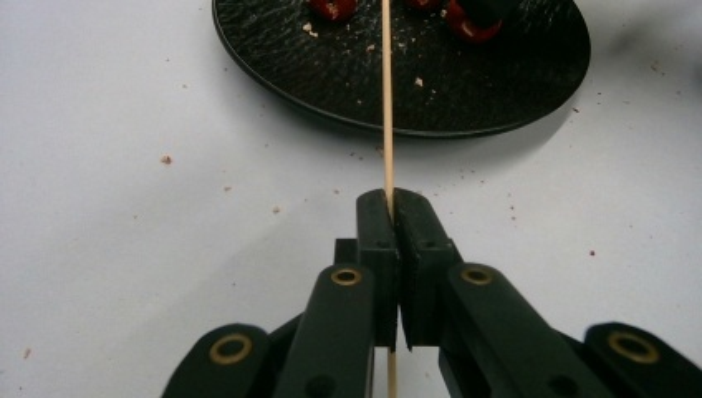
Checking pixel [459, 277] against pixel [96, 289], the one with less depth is pixel [459, 277].
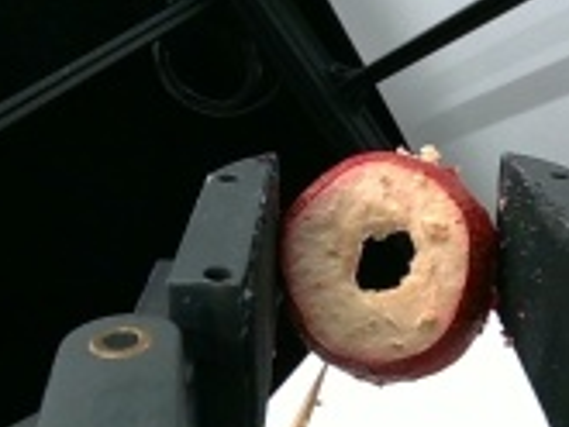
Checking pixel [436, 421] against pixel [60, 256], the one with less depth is pixel [436, 421].
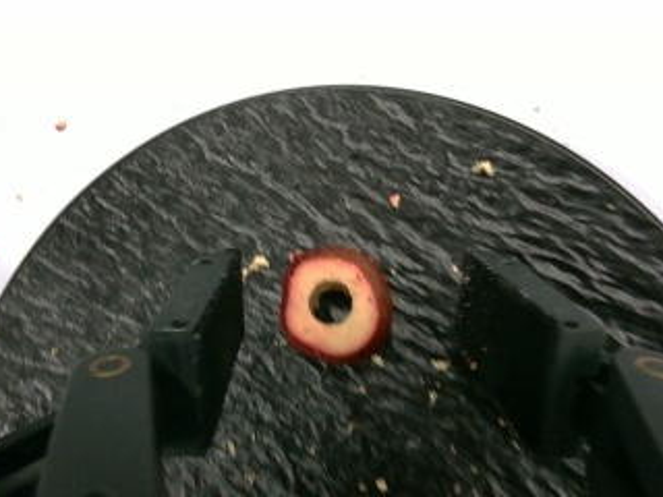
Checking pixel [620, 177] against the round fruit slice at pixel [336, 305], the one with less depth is the round fruit slice at pixel [336, 305].
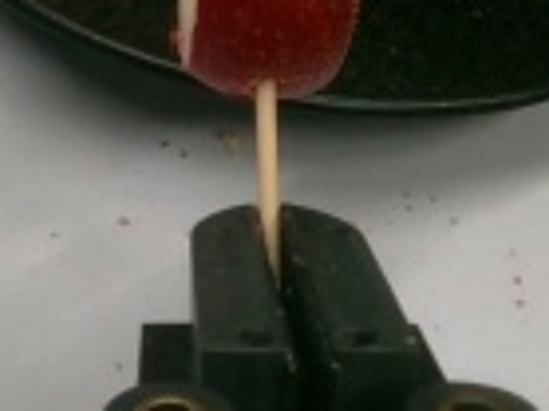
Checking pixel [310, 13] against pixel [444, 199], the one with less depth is pixel [310, 13].
